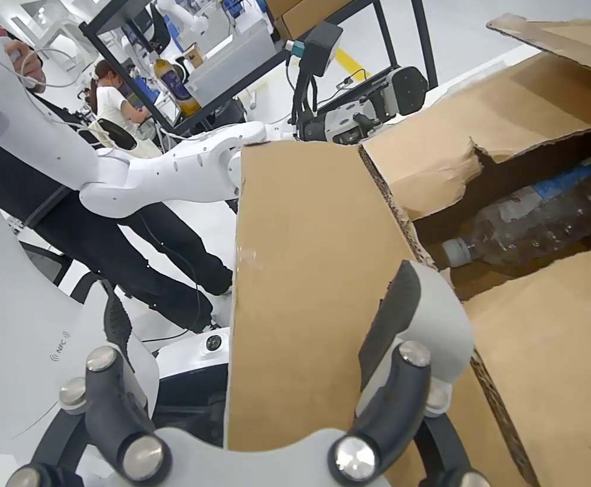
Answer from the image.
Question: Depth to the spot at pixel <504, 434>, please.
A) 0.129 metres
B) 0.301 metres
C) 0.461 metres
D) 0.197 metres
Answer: A

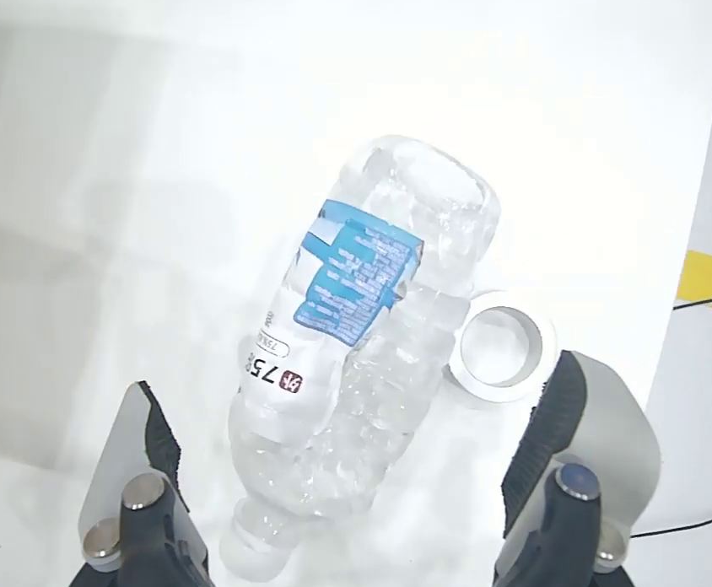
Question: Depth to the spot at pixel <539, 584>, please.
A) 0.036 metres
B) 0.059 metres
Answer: B

